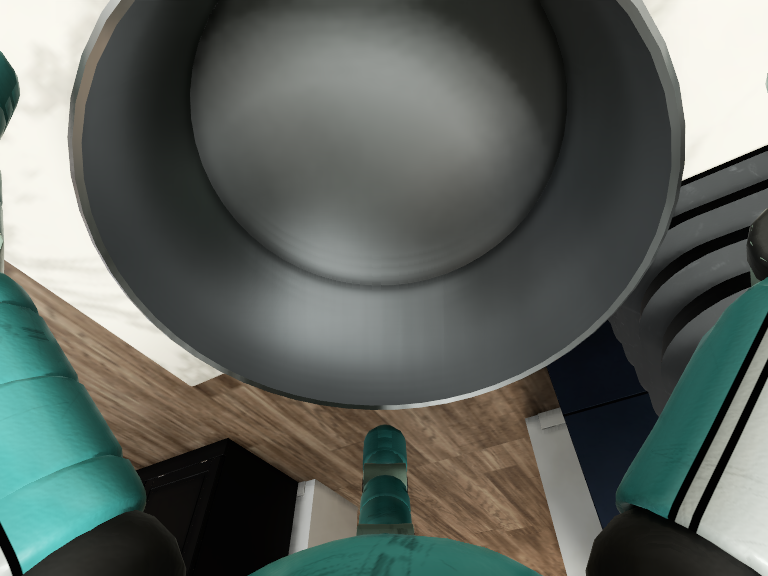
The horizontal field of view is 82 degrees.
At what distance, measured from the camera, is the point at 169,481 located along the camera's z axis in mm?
2078

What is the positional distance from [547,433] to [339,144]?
6.463 ft

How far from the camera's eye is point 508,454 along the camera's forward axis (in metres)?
2.197

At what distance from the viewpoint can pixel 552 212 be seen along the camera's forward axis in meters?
0.180

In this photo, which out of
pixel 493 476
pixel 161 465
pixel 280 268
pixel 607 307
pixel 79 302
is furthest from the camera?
pixel 493 476

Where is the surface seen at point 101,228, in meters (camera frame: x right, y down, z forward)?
(-0.078, -0.016, 0.122)

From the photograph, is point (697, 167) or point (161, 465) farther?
point (161, 465)

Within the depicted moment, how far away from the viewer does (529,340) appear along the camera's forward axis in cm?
16.9

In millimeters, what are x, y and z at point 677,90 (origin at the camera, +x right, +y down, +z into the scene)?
(64, -43, 97)

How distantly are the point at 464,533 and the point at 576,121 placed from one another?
10.599 ft

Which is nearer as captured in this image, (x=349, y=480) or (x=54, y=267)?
(x=54, y=267)

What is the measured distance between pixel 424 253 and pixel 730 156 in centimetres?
13.2

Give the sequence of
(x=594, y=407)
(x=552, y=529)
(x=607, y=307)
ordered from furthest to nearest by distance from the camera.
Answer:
(x=552, y=529), (x=594, y=407), (x=607, y=307)

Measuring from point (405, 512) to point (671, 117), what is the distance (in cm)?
13.6

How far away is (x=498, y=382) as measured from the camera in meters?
0.169

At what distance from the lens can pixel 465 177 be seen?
0.606 feet

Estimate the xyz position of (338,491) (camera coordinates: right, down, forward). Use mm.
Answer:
(-253, 1131, 2468)

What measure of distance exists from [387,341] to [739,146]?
6.49 inches

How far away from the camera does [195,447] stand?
2.138 metres

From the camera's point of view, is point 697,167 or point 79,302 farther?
point 79,302

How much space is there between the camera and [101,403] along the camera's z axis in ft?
6.191

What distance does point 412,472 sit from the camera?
2.320 meters

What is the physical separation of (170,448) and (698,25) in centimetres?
245.1
